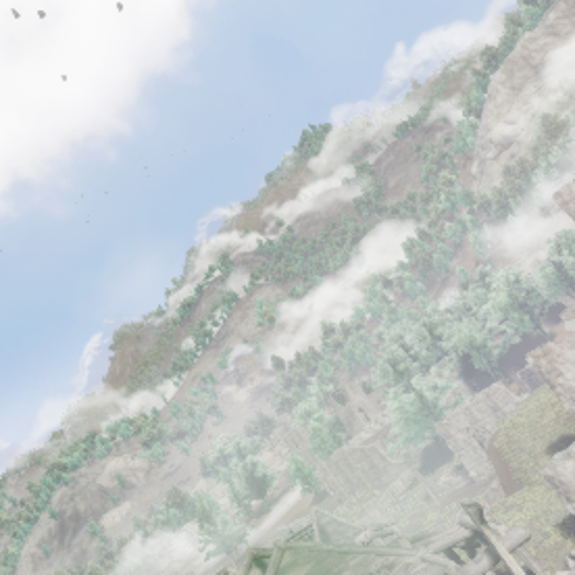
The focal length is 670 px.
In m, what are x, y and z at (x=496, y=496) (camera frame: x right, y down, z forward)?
(11.31, 11.97, 38.96)

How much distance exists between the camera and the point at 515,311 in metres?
85.3

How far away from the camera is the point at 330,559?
2553 cm

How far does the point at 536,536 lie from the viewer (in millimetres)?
30503

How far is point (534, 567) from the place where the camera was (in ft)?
80.6

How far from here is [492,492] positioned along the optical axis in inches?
1538

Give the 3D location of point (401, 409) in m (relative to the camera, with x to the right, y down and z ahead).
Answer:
(11.26, 13.26, 72.41)

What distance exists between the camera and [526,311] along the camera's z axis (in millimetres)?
85406

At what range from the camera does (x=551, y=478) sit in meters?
26.2

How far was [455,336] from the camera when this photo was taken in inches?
3271

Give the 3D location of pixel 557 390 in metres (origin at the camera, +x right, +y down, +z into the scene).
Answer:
(11.07, 4.59, 30.34)

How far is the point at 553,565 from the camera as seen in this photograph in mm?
27407
